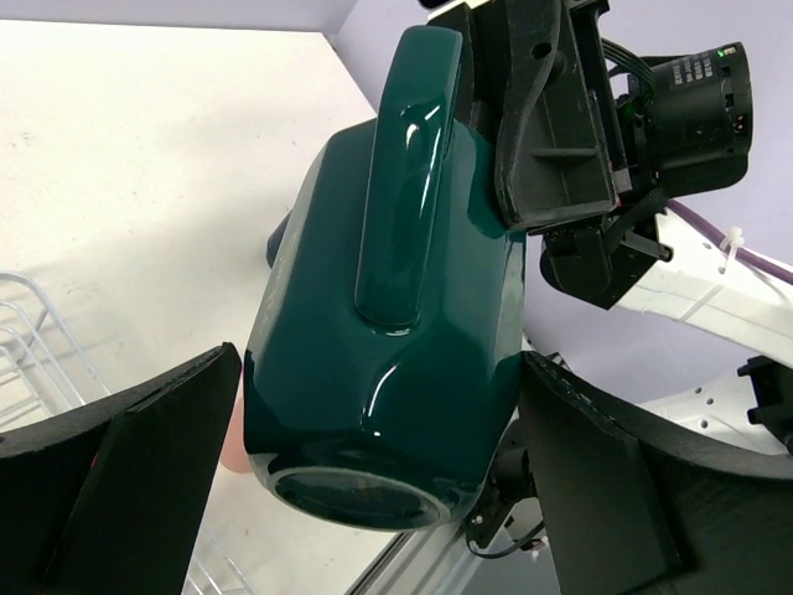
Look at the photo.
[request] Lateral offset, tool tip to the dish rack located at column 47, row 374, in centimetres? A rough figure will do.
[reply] left: 29
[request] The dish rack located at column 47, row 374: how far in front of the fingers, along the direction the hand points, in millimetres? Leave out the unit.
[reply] 124
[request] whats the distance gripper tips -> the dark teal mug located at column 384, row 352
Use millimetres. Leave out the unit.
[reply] 40
